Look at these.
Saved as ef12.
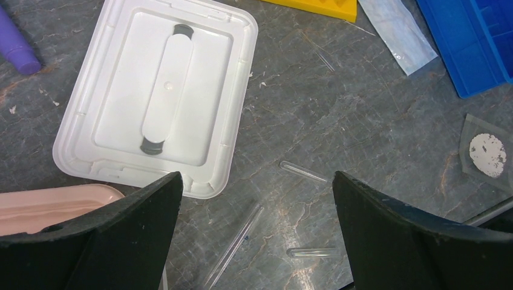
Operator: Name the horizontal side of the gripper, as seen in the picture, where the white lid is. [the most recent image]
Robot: left
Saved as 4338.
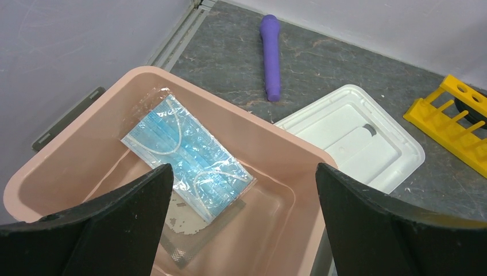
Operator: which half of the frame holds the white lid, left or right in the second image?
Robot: right
